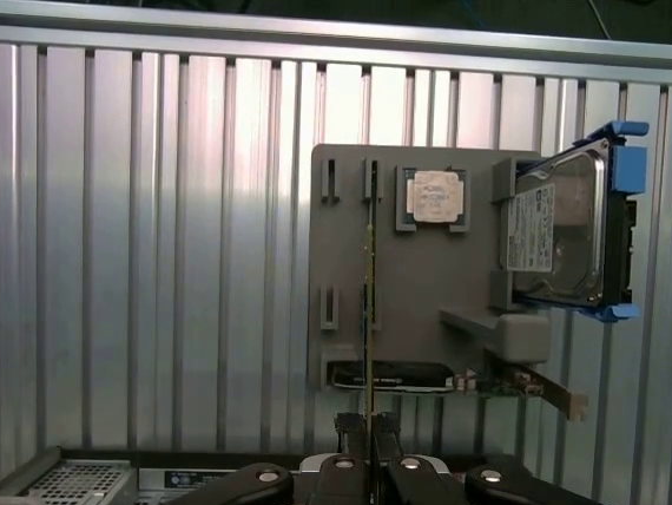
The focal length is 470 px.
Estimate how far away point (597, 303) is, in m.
0.278
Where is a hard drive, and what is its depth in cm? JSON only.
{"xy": [568, 248], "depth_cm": 30.1}
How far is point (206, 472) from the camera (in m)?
0.401
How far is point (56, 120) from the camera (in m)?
0.398
